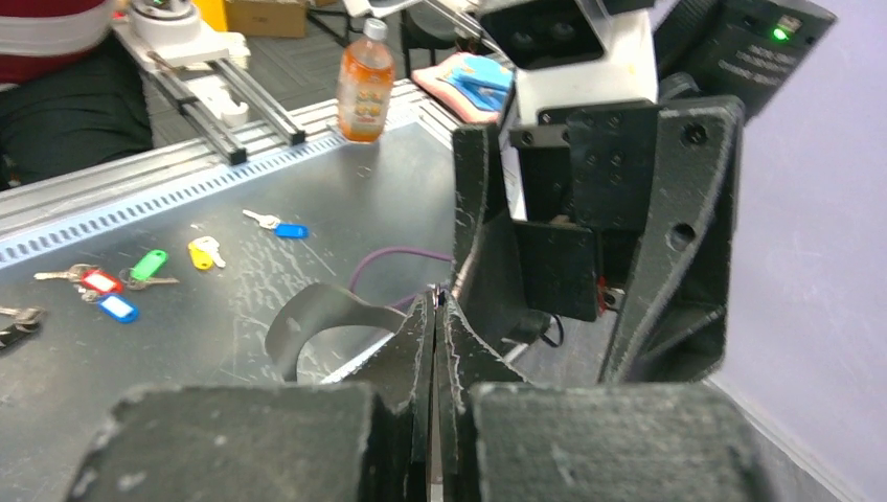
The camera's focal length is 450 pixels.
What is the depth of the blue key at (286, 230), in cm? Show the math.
Real span ≈ 4.8 cm
Edge pixels: (274, 230), (308, 232)
Span in the image = √((308 - 274)² + (232 - 230)²) = 34 px
Depth = focal length × real span / span in the image = 450 × 4.8 / 34 = 63.5 cm
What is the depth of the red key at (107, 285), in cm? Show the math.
Real span ≈ 4.8 cm
Edge pixels: (85, 274), (120, 292)
Span in the image = √((120 - 85)² + (292 - 274)²) = 39 px
Depth = focal length × real span / span in the image = 450 × 4.8 / 39 = 55.4 cm
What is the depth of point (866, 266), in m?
0.528
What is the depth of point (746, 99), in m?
0.202
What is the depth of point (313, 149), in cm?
77.2
